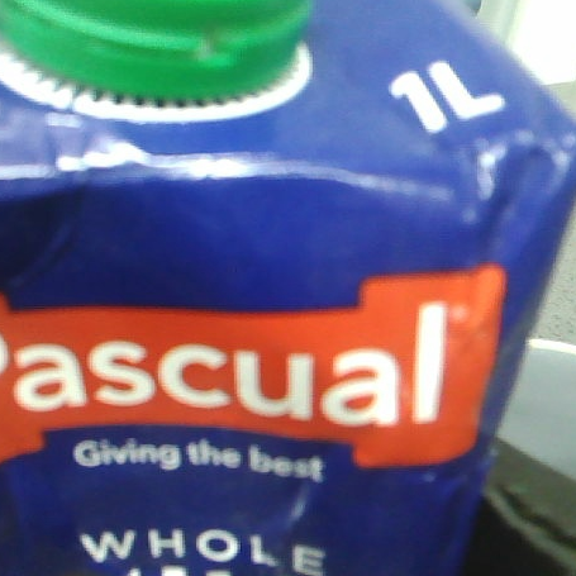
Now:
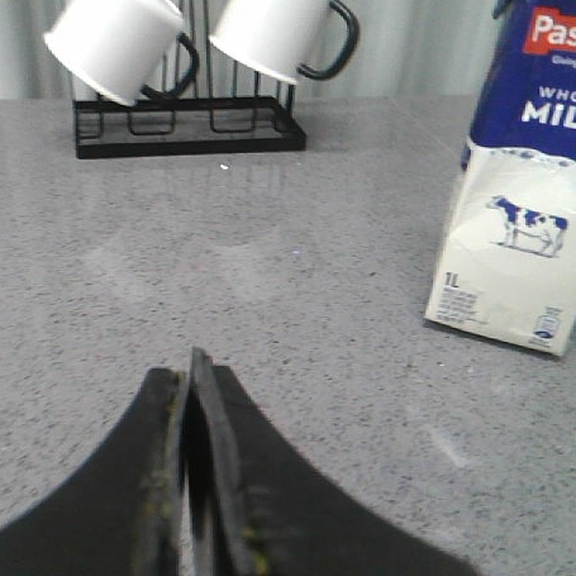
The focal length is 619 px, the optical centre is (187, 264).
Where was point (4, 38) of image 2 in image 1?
out of view
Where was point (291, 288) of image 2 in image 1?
out of view
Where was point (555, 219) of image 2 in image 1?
out of view
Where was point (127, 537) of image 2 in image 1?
on the gripper
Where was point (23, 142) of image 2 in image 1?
out of view
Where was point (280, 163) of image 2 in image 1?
out of view
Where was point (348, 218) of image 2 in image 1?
out of view
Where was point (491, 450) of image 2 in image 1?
out of view
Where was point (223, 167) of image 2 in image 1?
out of view
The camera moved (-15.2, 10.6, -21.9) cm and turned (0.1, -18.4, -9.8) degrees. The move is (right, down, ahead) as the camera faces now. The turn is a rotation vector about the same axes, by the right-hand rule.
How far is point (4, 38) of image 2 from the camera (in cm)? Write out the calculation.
In image 1: out of view, so can't triangulate
Depth ≈ 68.6 cm
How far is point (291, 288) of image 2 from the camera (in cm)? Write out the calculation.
In image 1: out of view, so can't triangulate
Depth ≈ 41.2 cm
